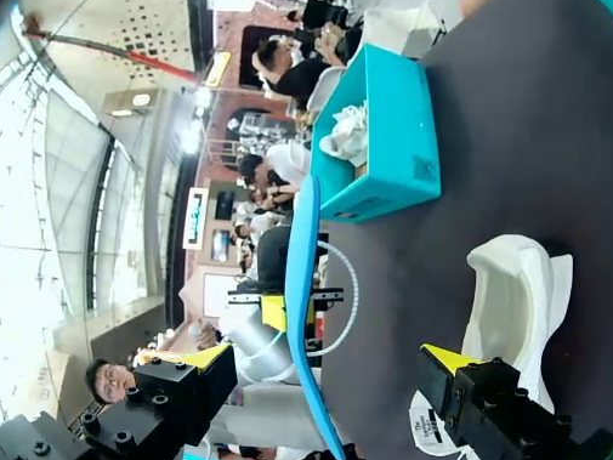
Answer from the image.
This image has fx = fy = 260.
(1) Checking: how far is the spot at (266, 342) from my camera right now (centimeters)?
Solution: 43
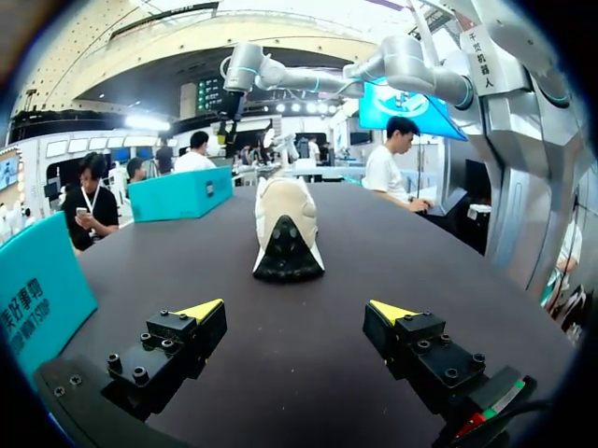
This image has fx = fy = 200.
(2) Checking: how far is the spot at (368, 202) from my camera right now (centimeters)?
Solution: 66
